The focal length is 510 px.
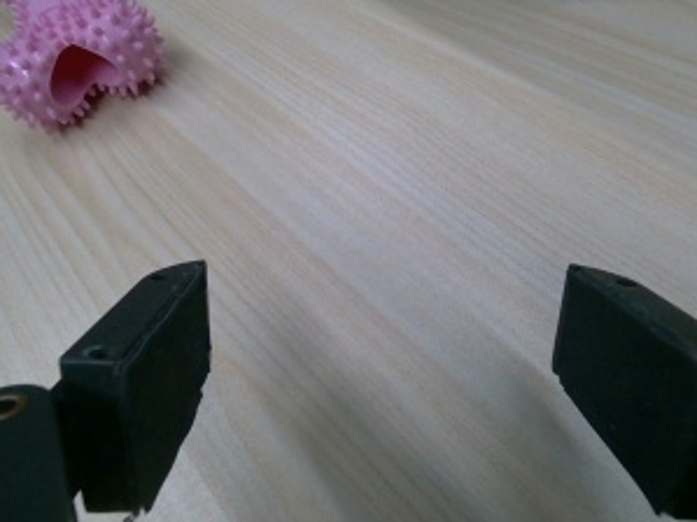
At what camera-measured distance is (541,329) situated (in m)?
0.123

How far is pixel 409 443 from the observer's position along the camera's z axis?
11.6 centimetres

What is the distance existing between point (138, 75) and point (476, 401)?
0.488 ft

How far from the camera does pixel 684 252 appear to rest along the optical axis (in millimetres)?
127

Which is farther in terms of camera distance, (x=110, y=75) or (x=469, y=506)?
(x=110, y=75)

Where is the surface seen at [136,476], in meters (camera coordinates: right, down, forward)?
(-0.028, 0.029, 0.067)

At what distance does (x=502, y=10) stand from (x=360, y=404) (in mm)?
140

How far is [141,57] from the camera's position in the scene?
0.165 meters

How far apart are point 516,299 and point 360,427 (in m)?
0.050

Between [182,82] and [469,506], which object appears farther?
[182,82]

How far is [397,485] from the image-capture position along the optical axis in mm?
112

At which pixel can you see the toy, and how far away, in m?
(71, 64), 0.170 m

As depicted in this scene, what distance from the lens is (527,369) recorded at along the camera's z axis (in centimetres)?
12.0

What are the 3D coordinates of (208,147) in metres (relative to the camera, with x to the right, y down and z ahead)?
(-0.046, -0.037, 0.165)

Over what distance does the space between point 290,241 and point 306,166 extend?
26 mm

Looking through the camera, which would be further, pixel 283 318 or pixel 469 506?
pixel 283 318

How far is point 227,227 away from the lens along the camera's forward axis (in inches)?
5.88

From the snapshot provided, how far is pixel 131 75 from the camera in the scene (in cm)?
16.8
